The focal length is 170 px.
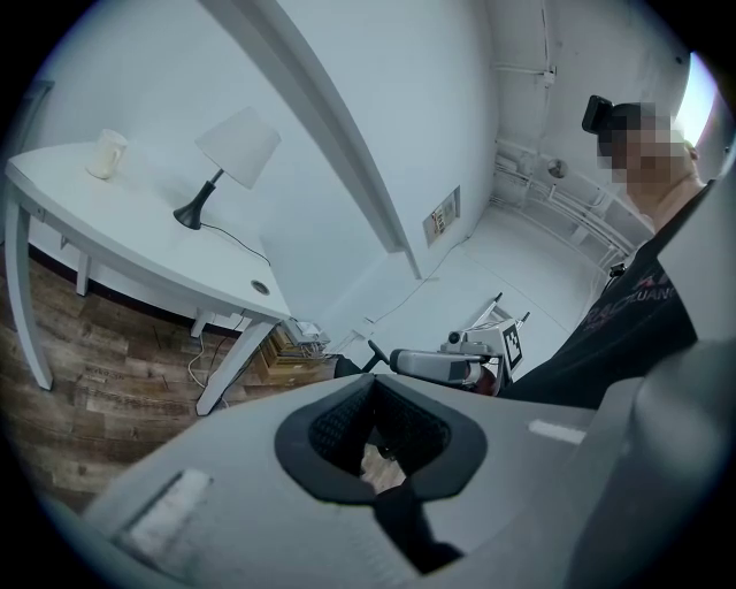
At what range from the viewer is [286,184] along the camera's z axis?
73.2 cm

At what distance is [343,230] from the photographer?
1123 mm

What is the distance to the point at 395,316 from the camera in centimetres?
202.5

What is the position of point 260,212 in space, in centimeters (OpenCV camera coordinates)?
(-53.8, -38.4, 73.4)

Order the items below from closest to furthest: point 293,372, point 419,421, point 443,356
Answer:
point 419,421 → point 443,356 → point 293,372

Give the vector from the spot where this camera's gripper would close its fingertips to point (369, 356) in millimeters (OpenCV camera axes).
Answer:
(-9, 736, 1901)

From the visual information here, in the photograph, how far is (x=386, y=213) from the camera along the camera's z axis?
1.217 metres

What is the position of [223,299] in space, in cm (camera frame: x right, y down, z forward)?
(-33.4, 2.2, 33.0)

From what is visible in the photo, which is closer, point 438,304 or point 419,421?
point 419,421

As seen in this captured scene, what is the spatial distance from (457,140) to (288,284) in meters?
1.644

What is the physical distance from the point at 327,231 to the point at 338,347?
4.349ft

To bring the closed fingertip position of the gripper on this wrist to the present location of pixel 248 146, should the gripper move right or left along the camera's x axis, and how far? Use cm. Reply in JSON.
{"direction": "left", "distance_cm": 30.6}

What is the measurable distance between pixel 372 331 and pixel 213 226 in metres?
1.823

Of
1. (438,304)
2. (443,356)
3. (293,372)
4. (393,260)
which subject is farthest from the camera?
(438,304)

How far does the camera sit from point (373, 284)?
1.653 meters

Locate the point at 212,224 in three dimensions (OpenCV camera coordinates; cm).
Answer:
(-55.9, -23.2, 47.1)

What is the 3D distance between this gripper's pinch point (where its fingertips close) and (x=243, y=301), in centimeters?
40.9

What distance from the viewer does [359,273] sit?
1.495 m

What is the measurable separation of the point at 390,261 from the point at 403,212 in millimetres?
530

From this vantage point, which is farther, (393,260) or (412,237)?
(393,260)

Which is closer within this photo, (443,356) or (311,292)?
(443,356)

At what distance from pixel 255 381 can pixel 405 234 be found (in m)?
1.503

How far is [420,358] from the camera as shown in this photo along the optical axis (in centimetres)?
15.9

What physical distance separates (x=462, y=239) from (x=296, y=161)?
2099mm

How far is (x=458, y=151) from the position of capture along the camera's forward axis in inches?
42.29

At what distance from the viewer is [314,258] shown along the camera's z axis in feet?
3.684

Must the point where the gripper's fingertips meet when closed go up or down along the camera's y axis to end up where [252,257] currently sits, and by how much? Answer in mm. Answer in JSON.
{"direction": "up", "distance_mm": 177}
